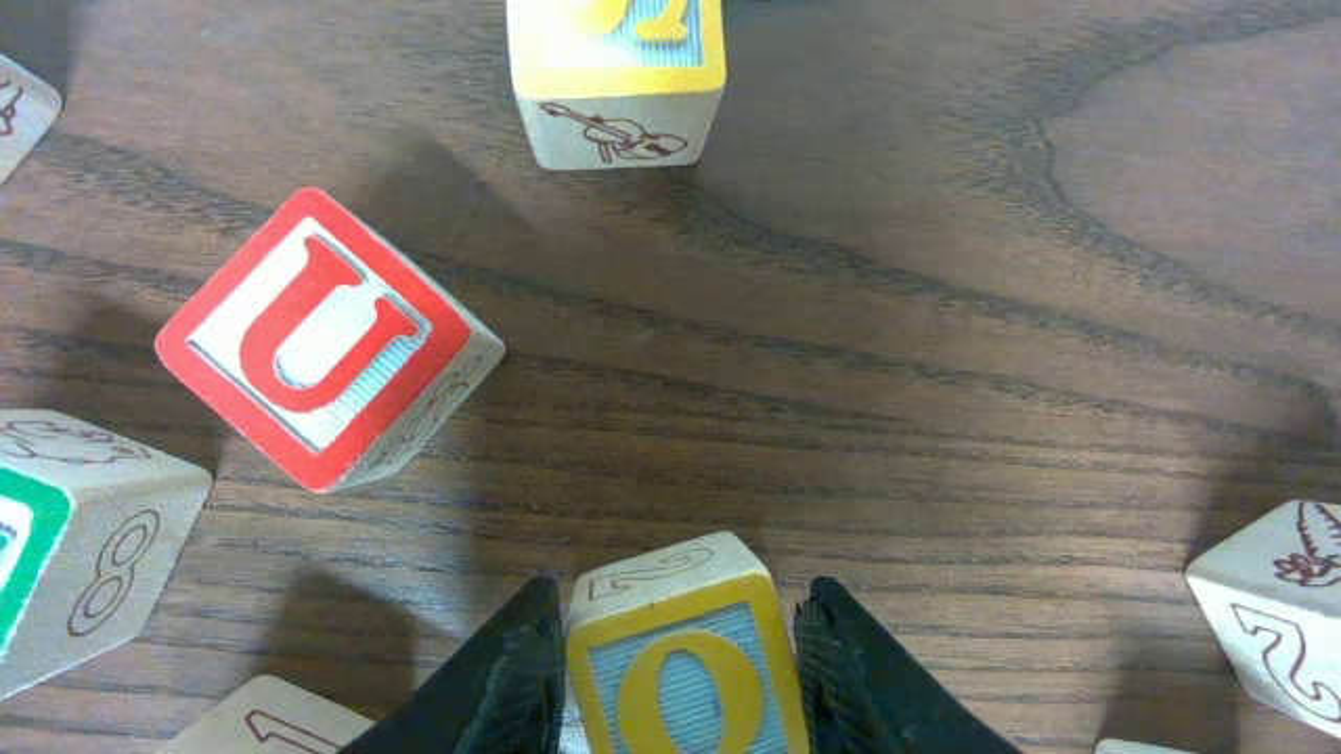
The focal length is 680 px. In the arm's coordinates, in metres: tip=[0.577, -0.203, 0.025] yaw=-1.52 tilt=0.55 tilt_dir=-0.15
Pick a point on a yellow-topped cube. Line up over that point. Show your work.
Yellow-topped cube: pixel (682, 669)
Going straight down, the gripper lands at: (667, 619)
Offset right in the picture ~ 0.002 m
Offset up in the picture ~ -0.004 m
Picture right, in the arm's axes = (cos(yaw), sin(yaw)) = (cos(-1.52), sin(-1.52)) = (0.051, -0.999)
Picture up, in the arm's axes = (-sin(yaw), cos(yaw)) = (0.999, 0.051)
Move = offset right * picture right + offset up * picture up = 0.002 * (0.051, -0.999) + (-0.004) * (0.999, 0.051) = (-0.004, -0.002) m
Goal = tip + move = (0.577, -0.203) + (-0.004, -0.002) = (0.573, -0.205) m
Distance to move = sqrt((-0.004)**2 + (-0.002)**2) = 0.004 m
Already lined up (within 0.02 m)? 0.004 < 0.02, so yes
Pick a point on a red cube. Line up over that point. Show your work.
Red cube: pixel (323, 344)
Going straight down, the gripper lands at: (667, 619)
Offset right in the picture ~ -0.045 m
Offset up in the picture ~ 0.037 m
Picture right, in the arm's axes = (cos(yaw), sin(yaw)) = (cos(-1.52), sin(-1.52)) = (0.051, -0.999)
Picture up, in the arm's axes = (-sin(yaw), cos(yaw)) = (0.999, 0.051)
Move = offset right * picture right + offset up * picture up = -0.045 * (0.051, -0.999) + 0.037 * (0.999, 0.051) = (0.035, 0.047) m
Goal = tip + move = (0.577, -0.203) + (0.035, 0.047) = (0.612, -0.156) m
Distance to move = sqrt(0.035**2 + 0.047**2) = 0.059 m
Already lined up (within 0.02 m)? 0.059 >= 0.02, so no
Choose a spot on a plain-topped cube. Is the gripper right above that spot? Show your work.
Plain-topped cube: pixel (99, 495)
Going straight down, the gripper lands at: (667, 619)
Offset right in the picture ~ -0.075 m
Offset up in the picture ~ 0.018 m
Picture right, in the arm's axes = (cos(yaw), sin(yaw)) = (cos(-1.52), sin(-1.52)) = (0.051, -0.999)
Picture up, in the arm's axes = (-sin(yaw), cos(yaw)) = (0.999, 0.051)
Move = offset right * picture right + offset up * picture up = -0.075 * (0.051, -0.999) + 0.018 * (0.999, 0.051) = (0.014, 0.076) m
Goal = tip + move = (0.577, -0.203) + (0.014, 0.076) = (0.591, -0.127) m
Distance to move = sqrt(0.014**2 + 0.076**2) = 0.077 m
Lined up (within 0.02 m)? 0.077 >= 0.02, so no
